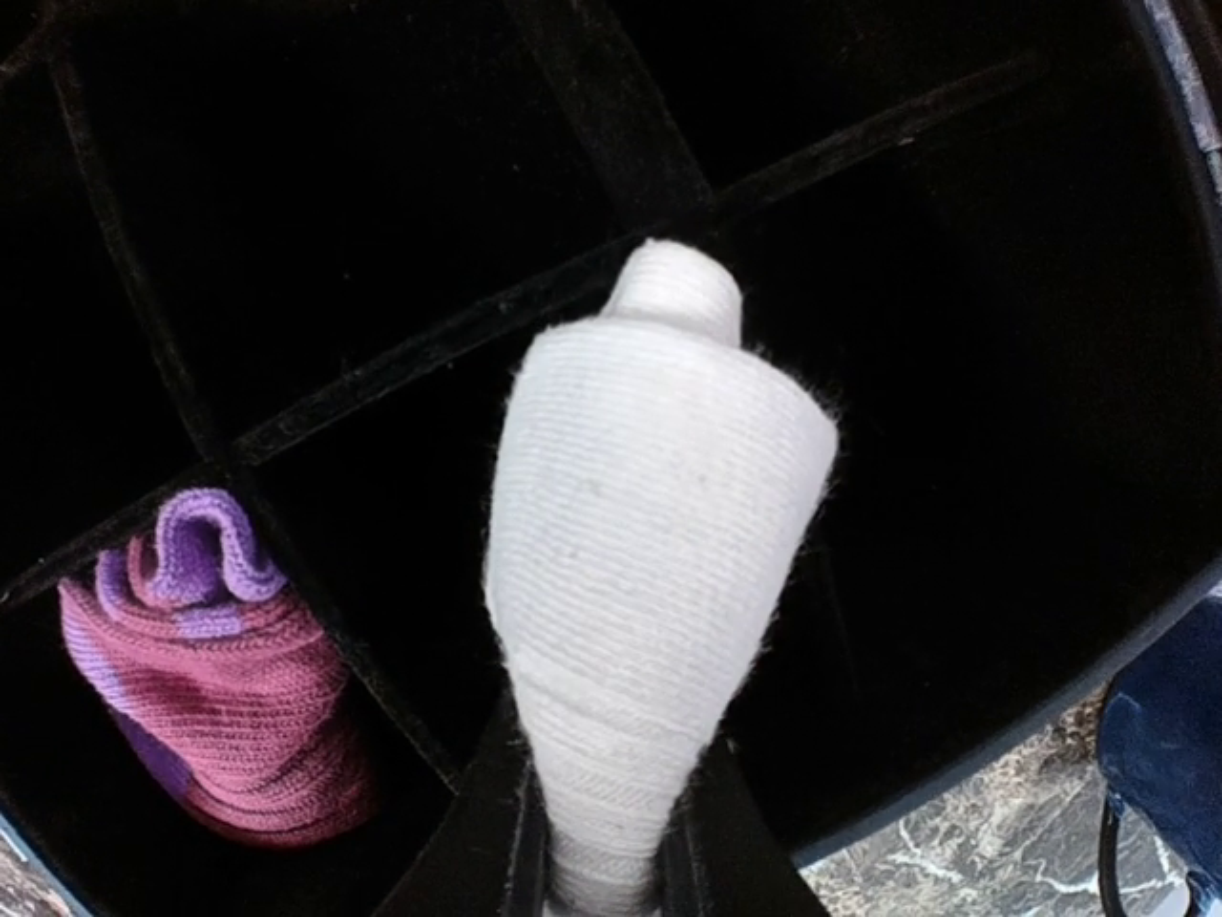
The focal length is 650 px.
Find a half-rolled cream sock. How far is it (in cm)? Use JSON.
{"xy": [663, 463], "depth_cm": 6.3}
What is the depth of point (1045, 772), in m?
0.181
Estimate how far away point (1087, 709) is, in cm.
17.6
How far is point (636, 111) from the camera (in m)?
0.080
